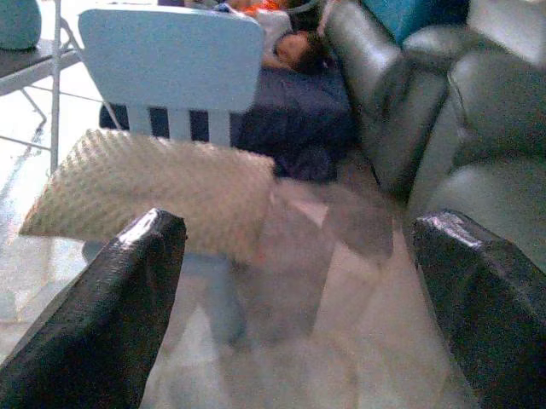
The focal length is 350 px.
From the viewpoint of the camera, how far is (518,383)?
0.064m

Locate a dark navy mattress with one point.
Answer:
(294, 106)

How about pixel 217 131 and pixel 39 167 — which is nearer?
pixel 217 131

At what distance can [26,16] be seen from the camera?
968mm

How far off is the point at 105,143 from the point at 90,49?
183mm

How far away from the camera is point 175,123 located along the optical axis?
0.766m

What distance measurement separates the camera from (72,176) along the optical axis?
0.641 metres

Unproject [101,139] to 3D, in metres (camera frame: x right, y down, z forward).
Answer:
(-0.360, -0.130, 0.722)

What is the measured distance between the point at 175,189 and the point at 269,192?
6.88 inches

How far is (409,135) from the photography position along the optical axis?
3.216 feet

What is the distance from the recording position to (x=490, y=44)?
78.8cm

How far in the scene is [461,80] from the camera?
739 millimetres

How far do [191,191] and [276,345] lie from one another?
0.456m

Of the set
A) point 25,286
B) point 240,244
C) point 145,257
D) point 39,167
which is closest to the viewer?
point 145,257

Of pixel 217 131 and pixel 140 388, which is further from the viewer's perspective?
pixel 217 131

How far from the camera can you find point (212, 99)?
728 millimetres

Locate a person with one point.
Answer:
[294, 51]

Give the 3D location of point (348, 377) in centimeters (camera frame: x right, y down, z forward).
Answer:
(17.4, 40.8, 80.5)

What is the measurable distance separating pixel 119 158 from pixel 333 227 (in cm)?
68.0
